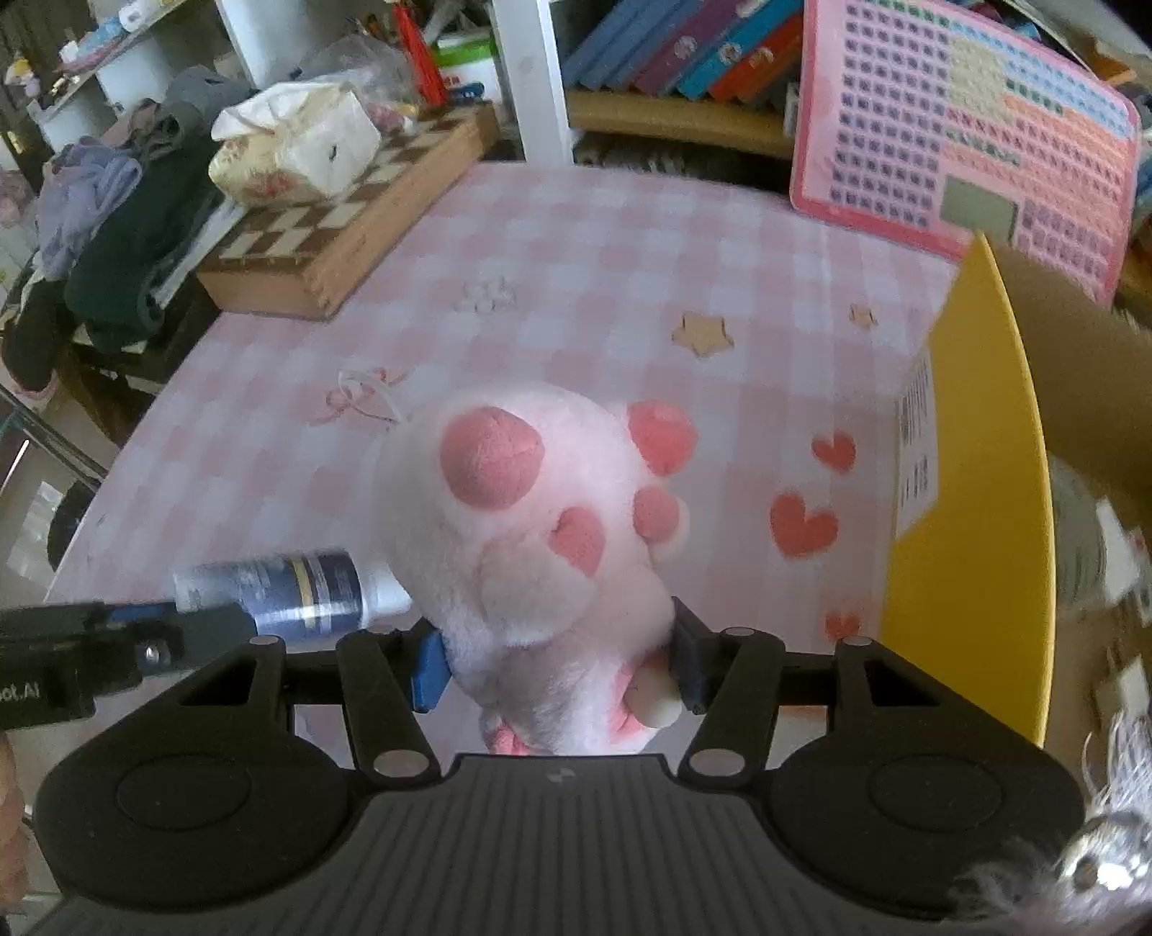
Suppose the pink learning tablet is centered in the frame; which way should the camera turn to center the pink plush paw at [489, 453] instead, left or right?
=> Left
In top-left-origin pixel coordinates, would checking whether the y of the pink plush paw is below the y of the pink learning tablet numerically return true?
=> No
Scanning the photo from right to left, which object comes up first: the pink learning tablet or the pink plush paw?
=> The pink learning tablet
